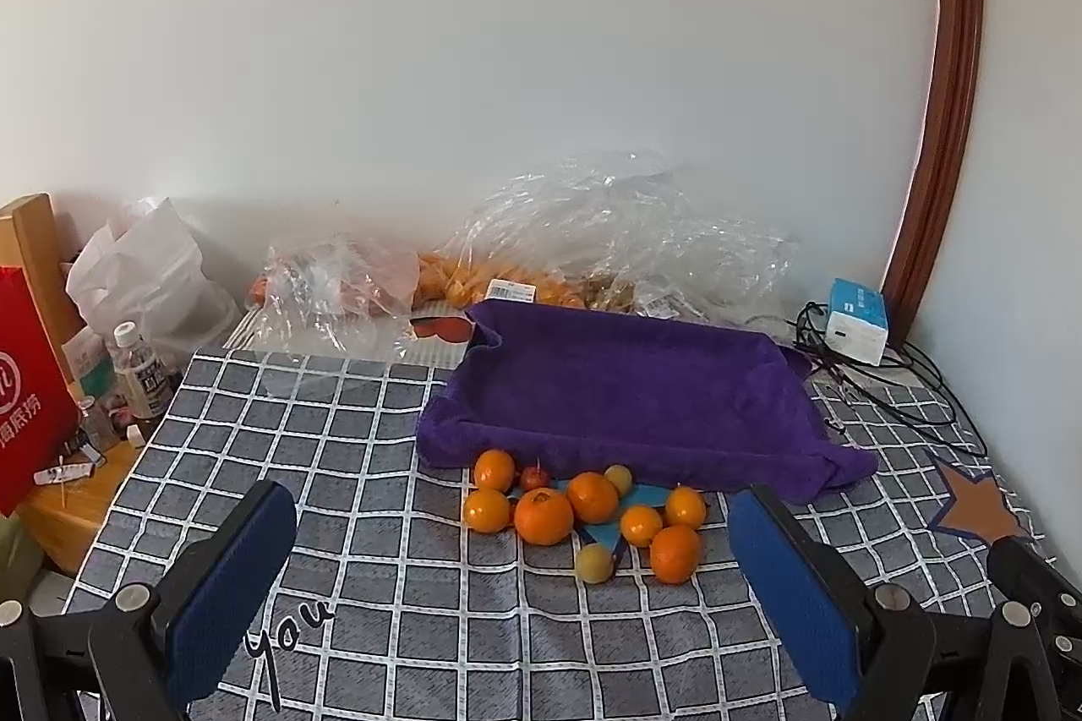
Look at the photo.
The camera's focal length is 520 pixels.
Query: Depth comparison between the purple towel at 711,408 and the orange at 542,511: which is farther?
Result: That would be the purple towel.
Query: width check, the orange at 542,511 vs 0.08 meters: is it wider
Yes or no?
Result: No
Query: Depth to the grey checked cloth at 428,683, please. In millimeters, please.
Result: It's 255 millimeters away.
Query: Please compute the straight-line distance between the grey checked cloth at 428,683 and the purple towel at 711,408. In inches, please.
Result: Close to 14.3 inches.
